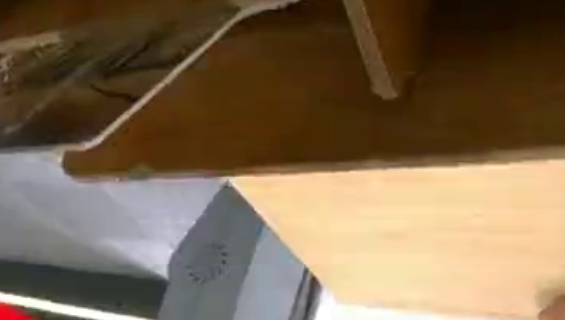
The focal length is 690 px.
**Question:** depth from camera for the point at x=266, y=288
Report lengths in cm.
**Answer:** 139.5

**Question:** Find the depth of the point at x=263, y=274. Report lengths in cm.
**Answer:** 138.1

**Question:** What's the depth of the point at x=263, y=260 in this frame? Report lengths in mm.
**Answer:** 1383

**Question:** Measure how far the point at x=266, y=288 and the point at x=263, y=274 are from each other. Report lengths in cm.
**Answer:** 3.5

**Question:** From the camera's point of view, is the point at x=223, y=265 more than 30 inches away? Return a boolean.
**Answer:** True

